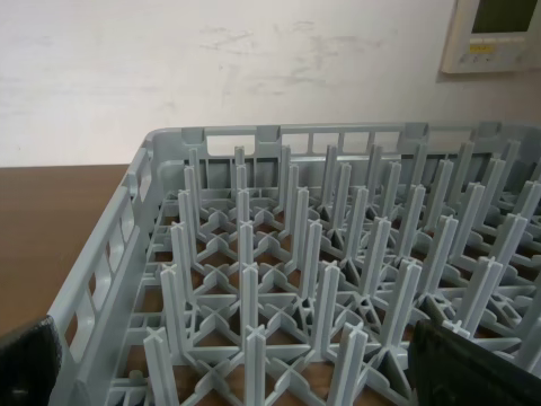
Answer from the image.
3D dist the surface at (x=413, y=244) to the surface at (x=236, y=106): 34.7 cm.
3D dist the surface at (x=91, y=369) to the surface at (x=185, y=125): 44.6 cm.
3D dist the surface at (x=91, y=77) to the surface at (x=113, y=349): 44.7 cm.
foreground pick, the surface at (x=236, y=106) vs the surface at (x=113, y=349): The surface at (x=113, y=349).
